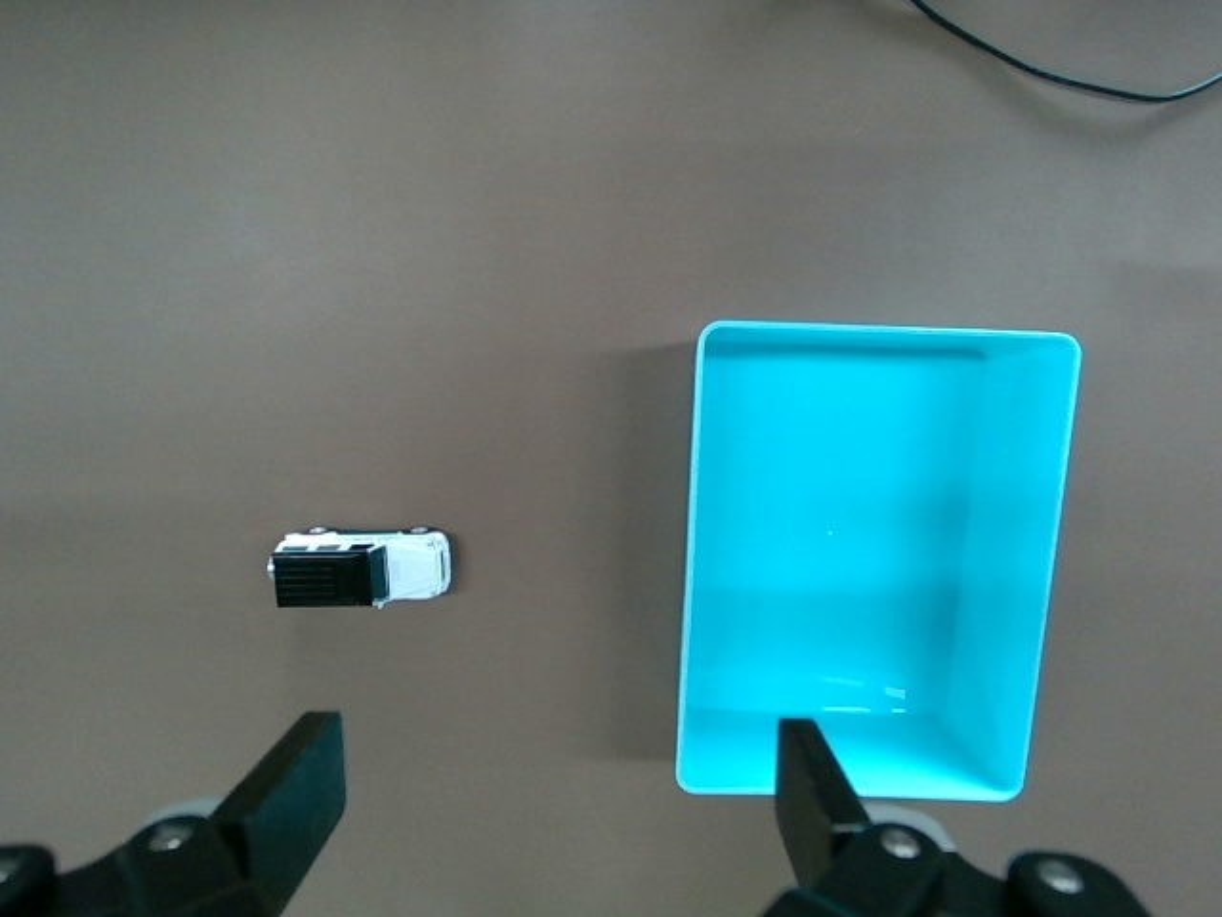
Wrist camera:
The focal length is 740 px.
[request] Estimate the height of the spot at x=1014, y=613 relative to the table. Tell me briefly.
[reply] It's 0.062 meters up.
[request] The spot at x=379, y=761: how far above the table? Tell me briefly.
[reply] Its height is 0.000 meters.
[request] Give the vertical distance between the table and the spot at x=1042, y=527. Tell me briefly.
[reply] It's 0.080 meters up.
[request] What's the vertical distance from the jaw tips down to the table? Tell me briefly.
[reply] The tips are 0.414 meters up.
